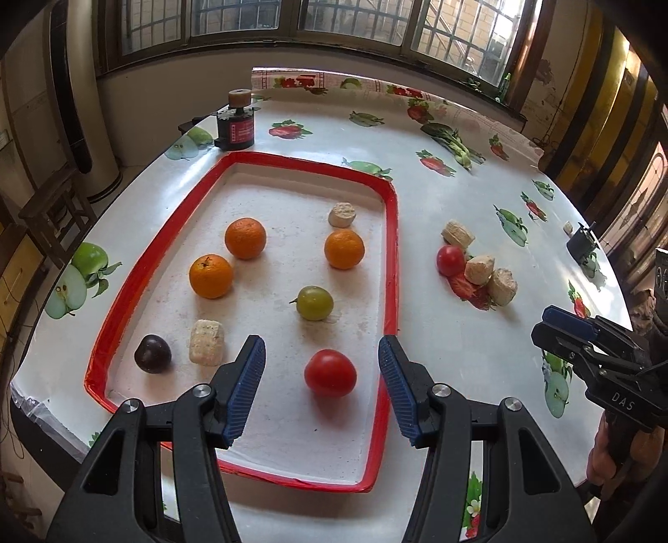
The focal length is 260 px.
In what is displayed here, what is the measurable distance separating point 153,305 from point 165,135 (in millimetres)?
1751

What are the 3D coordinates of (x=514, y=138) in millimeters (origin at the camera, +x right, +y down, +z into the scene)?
(572, -400, 515)

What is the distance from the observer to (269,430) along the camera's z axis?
144 mm

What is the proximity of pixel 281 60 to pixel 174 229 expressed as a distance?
129.2 cm

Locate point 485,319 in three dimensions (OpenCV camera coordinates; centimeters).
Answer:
(16.7, 4.6, 22.0)

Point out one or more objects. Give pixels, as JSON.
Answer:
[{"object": "wooden stool", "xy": [54, 208]}]

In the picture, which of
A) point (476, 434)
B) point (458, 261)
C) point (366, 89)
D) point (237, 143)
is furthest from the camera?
point (366, 89)

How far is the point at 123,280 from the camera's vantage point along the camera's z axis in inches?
7.49

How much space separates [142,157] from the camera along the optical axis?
1456 millimetres

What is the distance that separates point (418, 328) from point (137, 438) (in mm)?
208

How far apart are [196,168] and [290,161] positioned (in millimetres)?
137

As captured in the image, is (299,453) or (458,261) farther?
(458,261)

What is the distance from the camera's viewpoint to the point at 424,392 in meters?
0.073

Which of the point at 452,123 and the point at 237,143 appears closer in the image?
the point at 237,143

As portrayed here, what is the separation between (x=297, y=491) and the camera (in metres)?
0.120

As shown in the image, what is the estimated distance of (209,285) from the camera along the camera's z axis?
179mm

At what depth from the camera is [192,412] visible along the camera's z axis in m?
0.064

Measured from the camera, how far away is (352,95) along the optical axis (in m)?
0.480
